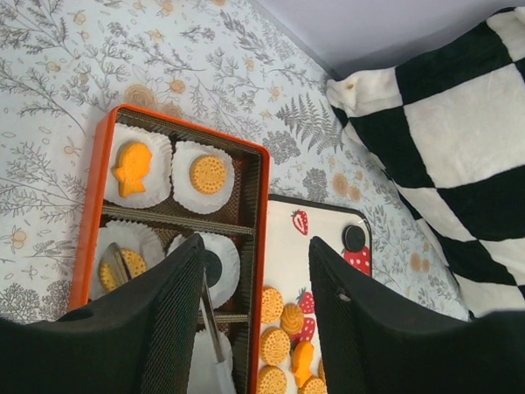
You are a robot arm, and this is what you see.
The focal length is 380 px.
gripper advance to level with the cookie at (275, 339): 9 centimetres
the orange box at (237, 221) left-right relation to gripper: left
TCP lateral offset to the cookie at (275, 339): right by 2 centimetres
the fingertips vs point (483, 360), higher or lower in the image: higher
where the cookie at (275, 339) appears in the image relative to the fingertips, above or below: below
